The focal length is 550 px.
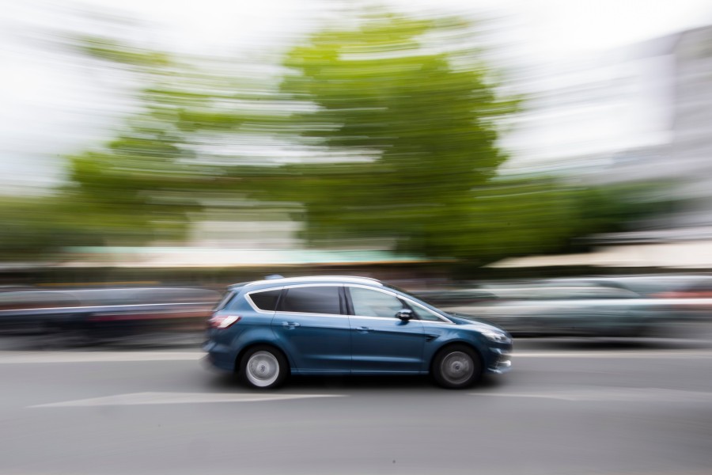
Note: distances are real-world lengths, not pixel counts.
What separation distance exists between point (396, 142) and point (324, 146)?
231 cm

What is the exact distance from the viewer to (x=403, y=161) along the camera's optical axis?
17.6 meters

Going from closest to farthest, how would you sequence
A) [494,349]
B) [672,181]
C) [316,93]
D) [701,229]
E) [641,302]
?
[494,349] < [641,302] < [316,93] < [672,181] < [701,229]

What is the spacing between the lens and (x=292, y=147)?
1773 cm

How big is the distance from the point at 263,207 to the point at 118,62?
642 cm

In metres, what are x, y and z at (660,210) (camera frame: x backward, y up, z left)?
(-28.58, 1.38, -15.91)

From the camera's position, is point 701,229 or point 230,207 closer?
point 230,207

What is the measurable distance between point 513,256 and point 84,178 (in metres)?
14.3

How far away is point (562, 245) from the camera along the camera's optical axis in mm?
21344

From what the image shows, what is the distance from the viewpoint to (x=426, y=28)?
1770 centimetres

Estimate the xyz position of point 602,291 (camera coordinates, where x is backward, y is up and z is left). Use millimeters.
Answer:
(-10203, -1009, -4591)

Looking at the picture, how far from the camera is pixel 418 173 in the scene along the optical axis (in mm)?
17672

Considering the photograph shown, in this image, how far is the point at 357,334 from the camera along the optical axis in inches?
256

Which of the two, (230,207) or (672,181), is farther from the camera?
(672,181)

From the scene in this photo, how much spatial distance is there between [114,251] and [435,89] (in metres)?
12.0

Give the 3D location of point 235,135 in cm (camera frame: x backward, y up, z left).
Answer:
(-1764, 327, 389)

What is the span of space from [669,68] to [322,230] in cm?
5625

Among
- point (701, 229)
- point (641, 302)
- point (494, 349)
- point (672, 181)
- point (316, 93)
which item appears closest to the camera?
point (494, 349)

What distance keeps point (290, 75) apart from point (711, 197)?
35.1 metres

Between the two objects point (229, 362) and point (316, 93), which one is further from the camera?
point (316, 93)

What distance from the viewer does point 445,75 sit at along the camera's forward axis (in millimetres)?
17219

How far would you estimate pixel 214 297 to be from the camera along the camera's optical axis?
10930 millimetres

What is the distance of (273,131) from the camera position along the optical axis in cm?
1764
